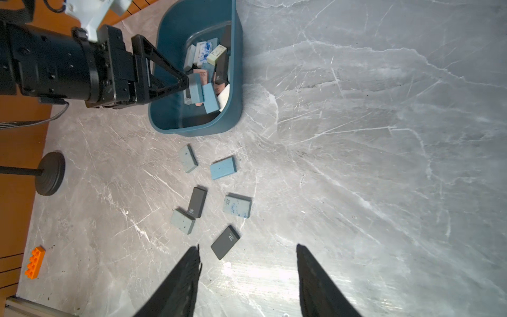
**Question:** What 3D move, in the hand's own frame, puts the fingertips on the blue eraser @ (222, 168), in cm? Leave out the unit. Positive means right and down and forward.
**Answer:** -4.5, 6.8, 19.9

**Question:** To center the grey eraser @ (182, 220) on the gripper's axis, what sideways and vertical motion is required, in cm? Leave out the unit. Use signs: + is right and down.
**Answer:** -11.8, 14.9

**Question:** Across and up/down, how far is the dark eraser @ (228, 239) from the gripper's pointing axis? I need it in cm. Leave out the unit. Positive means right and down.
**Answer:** -3.3, 14.7

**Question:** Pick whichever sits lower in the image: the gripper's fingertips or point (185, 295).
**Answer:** point (185, 295)

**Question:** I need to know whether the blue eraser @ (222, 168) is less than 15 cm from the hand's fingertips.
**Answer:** no

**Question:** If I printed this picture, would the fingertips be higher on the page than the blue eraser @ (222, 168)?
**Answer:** no

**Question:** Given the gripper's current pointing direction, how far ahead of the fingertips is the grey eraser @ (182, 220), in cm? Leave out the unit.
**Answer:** 16.9

